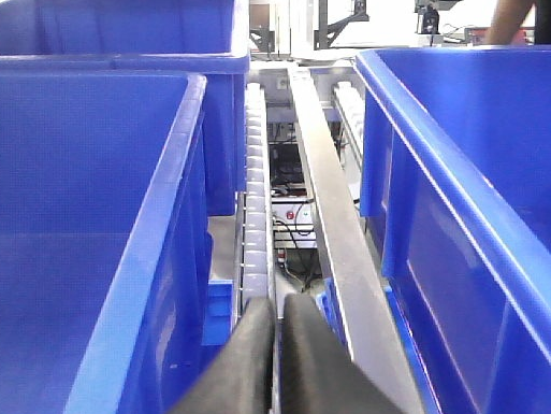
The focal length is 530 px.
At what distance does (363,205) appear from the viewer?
53.7 centimetres

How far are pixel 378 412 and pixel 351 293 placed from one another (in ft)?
1.082

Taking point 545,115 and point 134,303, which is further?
point 545,115

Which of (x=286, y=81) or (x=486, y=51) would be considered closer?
(x=486, y=51)

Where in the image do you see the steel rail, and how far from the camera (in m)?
(330, 231), 0.474 m

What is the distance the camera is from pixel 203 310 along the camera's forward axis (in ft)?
1.343

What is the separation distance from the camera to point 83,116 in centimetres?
46.3

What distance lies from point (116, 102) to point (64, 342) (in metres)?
0.201

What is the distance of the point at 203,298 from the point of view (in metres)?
0.418

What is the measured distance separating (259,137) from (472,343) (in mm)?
560

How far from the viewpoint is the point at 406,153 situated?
36.6 cm

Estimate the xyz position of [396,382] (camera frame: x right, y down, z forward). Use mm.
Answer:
(69, 99, 303)

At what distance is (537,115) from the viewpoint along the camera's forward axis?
1.695 ft

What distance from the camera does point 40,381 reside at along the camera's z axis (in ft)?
1.180

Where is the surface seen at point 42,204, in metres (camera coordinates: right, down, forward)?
(-0.219, -0.002, 0.503)

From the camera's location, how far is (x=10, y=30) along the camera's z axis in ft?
2.472

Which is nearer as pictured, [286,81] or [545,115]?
[545,115]

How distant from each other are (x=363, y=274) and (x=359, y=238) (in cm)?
5.5
